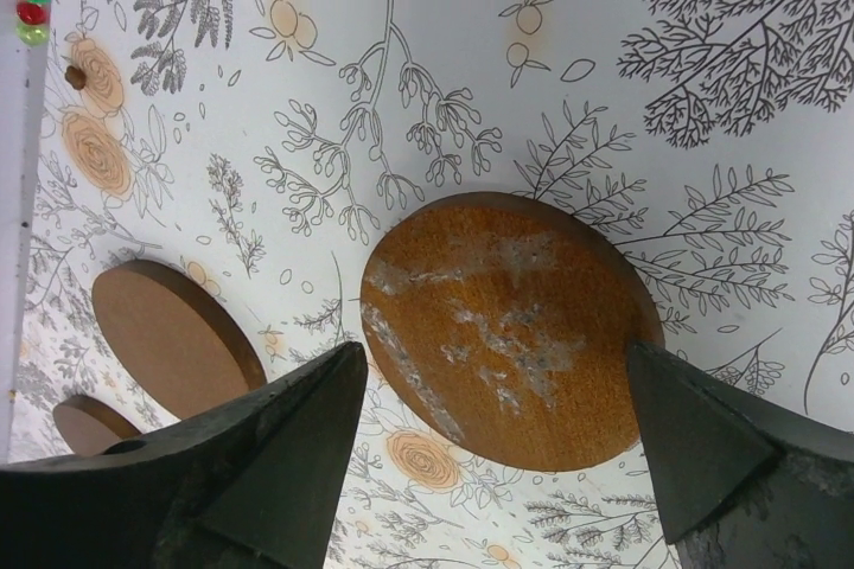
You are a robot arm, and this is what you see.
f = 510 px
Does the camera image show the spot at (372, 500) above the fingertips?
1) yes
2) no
2)
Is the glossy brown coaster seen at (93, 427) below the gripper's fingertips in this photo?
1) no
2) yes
2)
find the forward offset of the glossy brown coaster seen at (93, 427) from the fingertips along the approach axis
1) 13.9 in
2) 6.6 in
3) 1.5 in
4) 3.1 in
4)
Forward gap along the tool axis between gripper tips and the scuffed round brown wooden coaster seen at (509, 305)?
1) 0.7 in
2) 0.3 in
1)
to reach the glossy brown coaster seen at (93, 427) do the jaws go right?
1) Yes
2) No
2)
